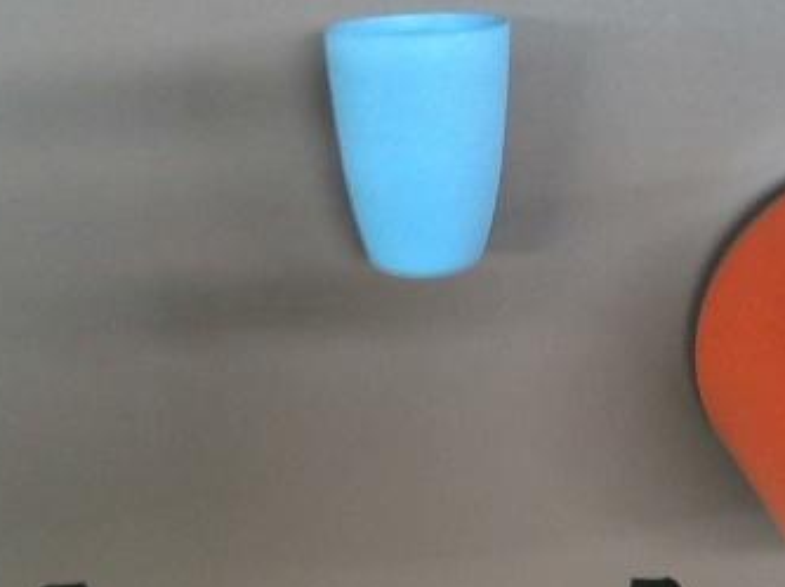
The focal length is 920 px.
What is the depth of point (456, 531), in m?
0.496
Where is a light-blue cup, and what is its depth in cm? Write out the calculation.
Location: (413, 81)
Endpoints: (340, 144), (503, 144)
Size in the image = 503 - 340 = 163 px
Physical size: about 6.9 cm
Distance = focal length * physical size / size in the image = 920 * 6.9 / 163 = 38.9 cm
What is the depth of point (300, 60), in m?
0.426
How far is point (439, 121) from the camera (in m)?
0.367
